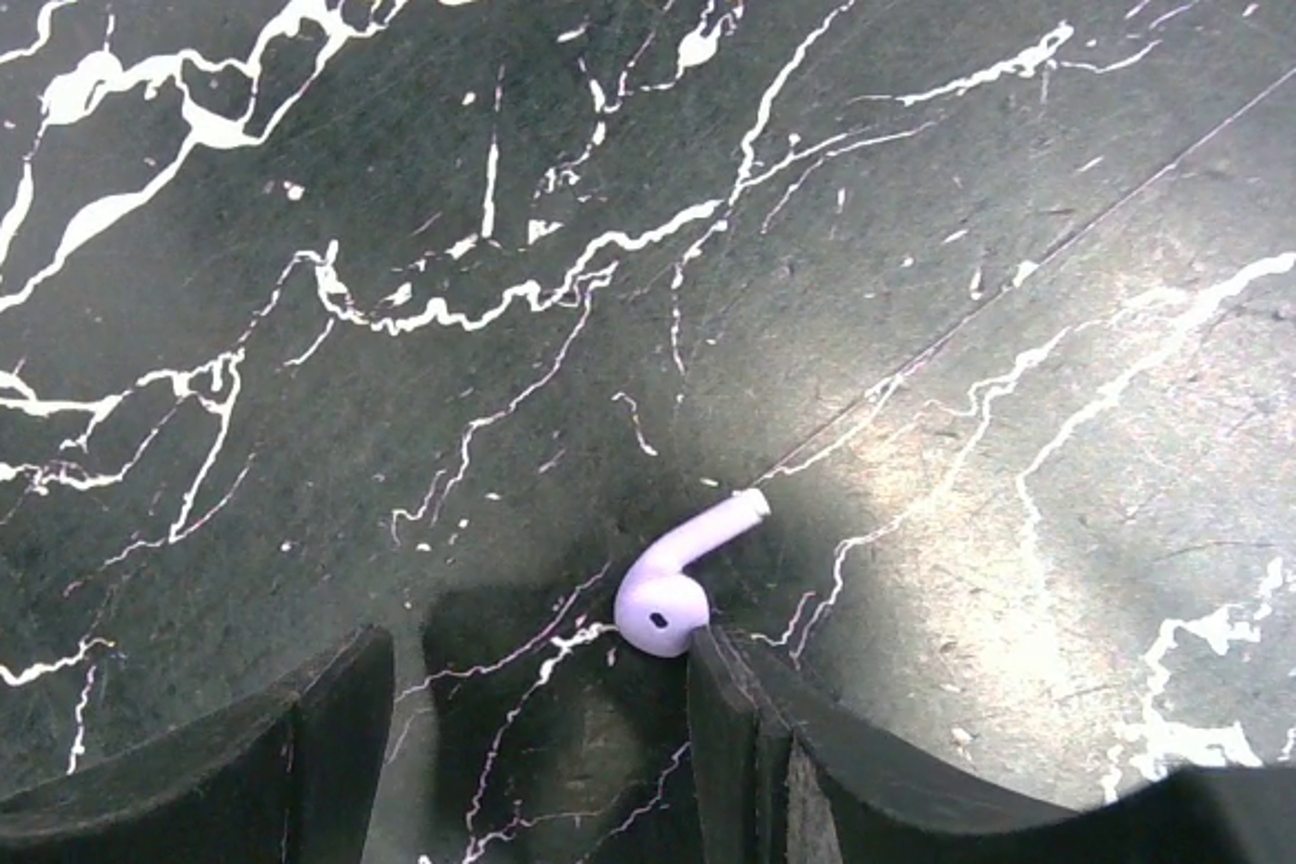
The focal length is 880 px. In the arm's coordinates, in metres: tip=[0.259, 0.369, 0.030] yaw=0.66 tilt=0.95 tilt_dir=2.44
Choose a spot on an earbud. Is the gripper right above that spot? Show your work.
Earbud: pixel (661, 605)
Where the gripper would land: (557, 635)
Gap right in the image: about 0.021 m
Gap up in the image: about 0.007 m
Image right, in the arm's axes = (cos(yaw), sin(yaw)) = (cos(0.66), sin(0.66)) = (0.790, 0.613)
Image up, in the arm's axes = (-sin(yaw), cos(yaw)) = (-0.613, 0.790)
Move = gap right * image right + gap up * image up = 0.021 * (0.790, 0.613) + 0.007 * (-0.613, 0.790) = (0.012, 0.018) m
Target = tip + move = (0.259, 0.369) + (0.012, 0.018) = (0.271, 0.387) m
Distance to move = sqrt(0.012^2 + 0.018^2) = 0.022 m
Lined up (within 0.02 m)? 0.022 >= 0.02, so no
